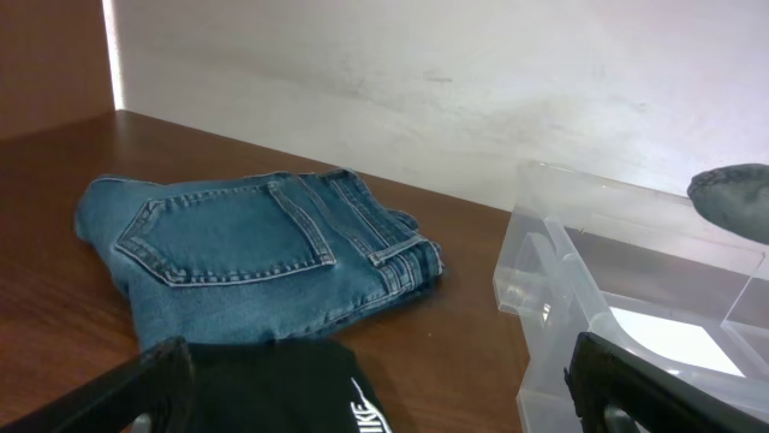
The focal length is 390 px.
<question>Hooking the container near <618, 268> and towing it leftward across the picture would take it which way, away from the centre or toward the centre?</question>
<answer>toward the centre</answer>
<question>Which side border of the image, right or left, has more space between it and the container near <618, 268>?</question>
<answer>left</answer>
